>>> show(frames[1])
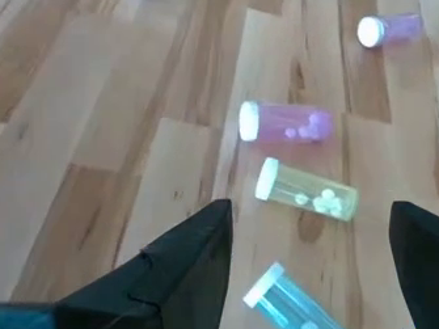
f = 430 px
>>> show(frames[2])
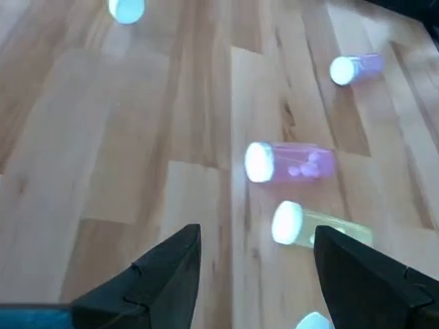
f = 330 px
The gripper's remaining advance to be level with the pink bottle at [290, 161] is 118 mm.
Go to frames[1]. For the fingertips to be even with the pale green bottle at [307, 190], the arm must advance 146 mm.
